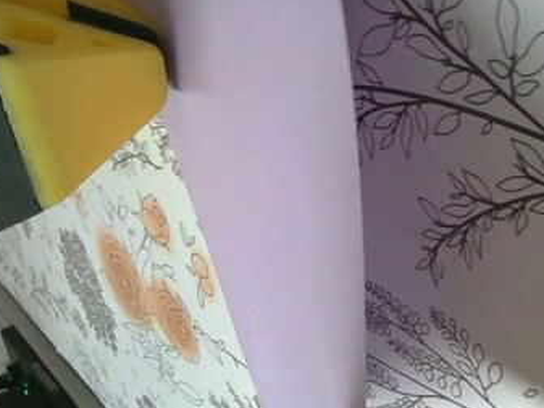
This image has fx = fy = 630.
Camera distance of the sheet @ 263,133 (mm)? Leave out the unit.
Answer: 131
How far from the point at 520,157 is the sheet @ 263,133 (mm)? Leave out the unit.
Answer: 60
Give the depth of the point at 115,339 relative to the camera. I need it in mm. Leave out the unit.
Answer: 291
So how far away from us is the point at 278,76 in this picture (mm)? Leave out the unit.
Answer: 120
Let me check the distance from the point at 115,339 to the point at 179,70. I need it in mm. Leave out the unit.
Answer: 174
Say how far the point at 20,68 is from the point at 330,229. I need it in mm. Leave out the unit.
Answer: 65
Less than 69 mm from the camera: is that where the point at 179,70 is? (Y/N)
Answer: N
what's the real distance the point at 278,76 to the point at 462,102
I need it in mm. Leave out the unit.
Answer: 42
